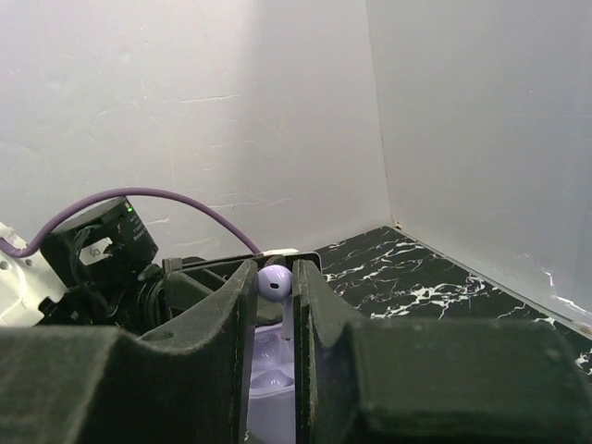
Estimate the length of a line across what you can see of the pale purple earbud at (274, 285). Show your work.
True size ≈ 1.5 cm
Edges: (274, 265), (274, 302)
Size in pixels = 302 - 265 = 37 px
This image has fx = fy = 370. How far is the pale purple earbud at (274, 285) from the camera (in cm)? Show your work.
Depth = focal length * true size / size in pixels = 370 * 1.5 / 37 = 15.0 cm
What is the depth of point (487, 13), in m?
0.453
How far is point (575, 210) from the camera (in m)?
0.421
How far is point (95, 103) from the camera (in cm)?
57.2
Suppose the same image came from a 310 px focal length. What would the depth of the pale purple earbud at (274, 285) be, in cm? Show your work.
Depth = focal length * true size / size in pixels = 310 * 1.5 / 37 = 12.6 cm
